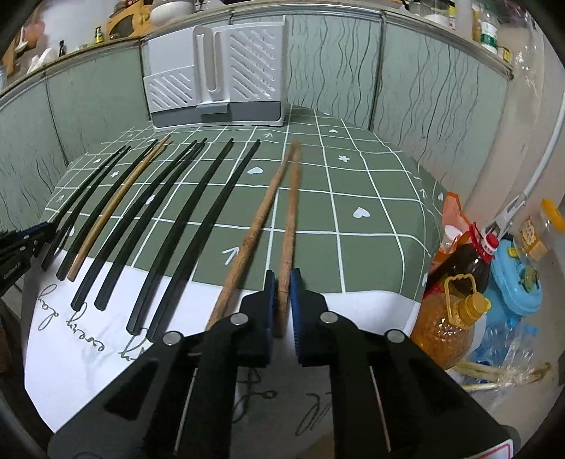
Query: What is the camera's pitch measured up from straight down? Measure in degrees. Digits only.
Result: 44
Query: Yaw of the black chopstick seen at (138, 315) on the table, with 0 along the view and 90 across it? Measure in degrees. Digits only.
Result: 12
